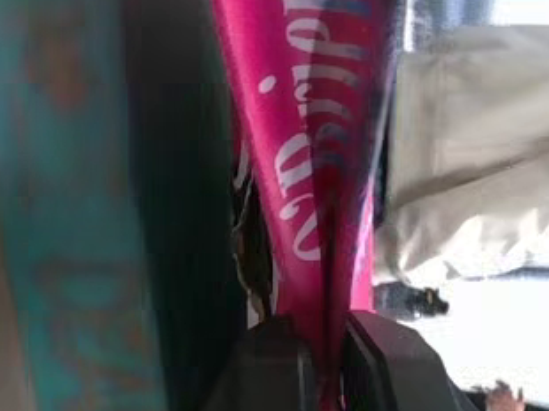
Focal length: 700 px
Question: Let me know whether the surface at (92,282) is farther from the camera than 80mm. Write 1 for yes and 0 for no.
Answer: 1

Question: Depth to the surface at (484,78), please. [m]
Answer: 0.835m from the camera.

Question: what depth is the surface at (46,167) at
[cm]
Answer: Somewhere near 12.1cm.

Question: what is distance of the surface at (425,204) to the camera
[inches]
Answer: Close to 32.4in.

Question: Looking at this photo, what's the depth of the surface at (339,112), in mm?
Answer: 84mm.

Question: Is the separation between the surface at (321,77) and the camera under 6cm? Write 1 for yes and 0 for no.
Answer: 0

